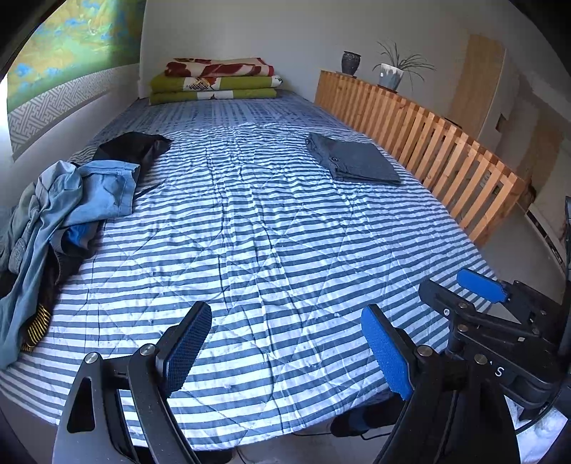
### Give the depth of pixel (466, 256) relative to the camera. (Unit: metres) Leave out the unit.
0.458

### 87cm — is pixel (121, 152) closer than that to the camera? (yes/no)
Yes.

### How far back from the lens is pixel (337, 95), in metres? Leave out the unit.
1.175

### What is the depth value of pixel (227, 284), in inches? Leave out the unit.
12.7

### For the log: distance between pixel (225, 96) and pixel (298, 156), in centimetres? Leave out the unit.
106.3

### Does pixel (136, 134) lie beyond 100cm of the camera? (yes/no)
No.

